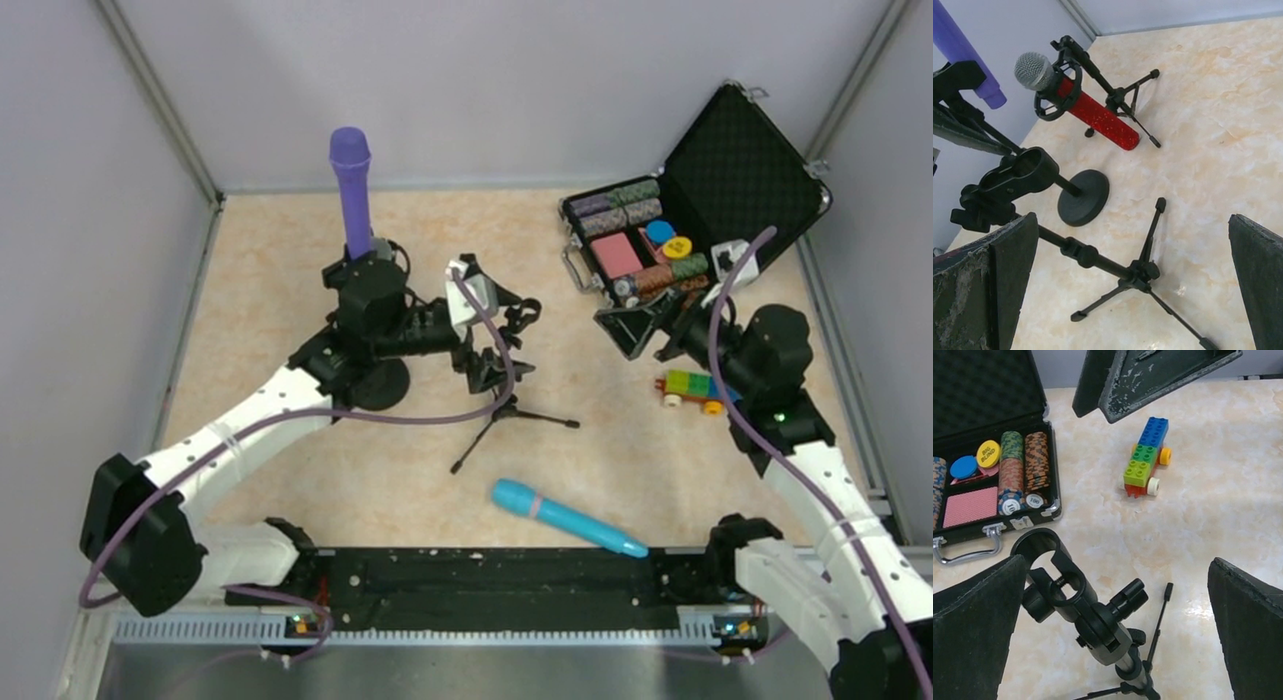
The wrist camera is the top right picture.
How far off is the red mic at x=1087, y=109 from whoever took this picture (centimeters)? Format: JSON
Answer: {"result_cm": 49.6}
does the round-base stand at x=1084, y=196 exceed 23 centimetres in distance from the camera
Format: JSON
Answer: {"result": true}
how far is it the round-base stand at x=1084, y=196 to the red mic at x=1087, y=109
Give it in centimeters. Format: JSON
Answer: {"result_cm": 15.4}
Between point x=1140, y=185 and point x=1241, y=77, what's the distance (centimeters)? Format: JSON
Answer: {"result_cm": 24.2}
